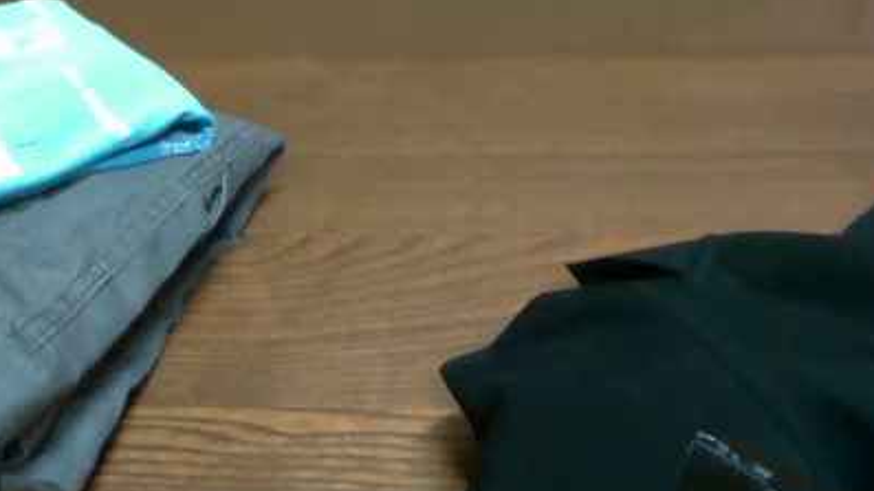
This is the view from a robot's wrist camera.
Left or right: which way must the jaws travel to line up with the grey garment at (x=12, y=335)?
left
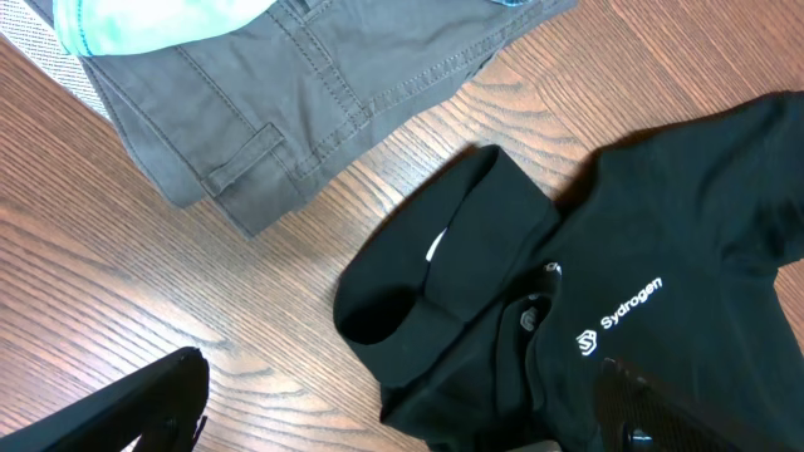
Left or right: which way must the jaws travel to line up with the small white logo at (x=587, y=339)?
right
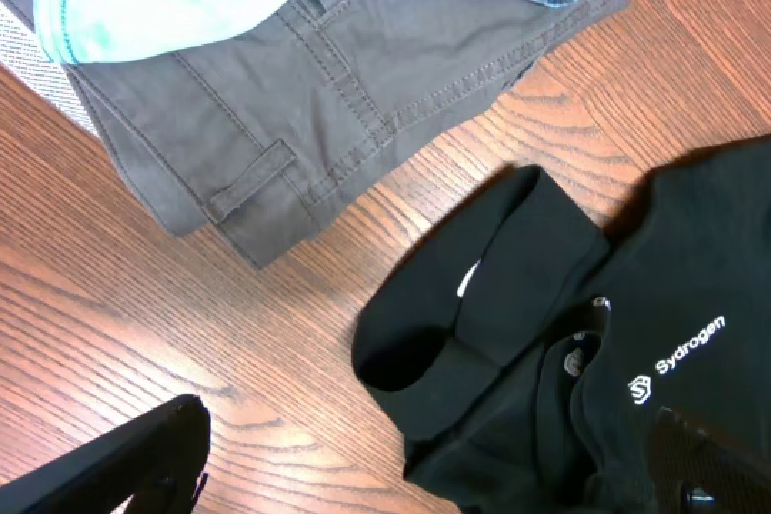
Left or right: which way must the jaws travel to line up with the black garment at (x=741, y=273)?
right
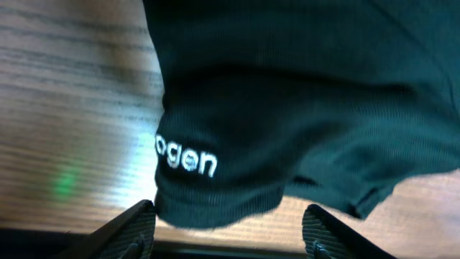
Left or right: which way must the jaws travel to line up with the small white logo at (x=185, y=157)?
left
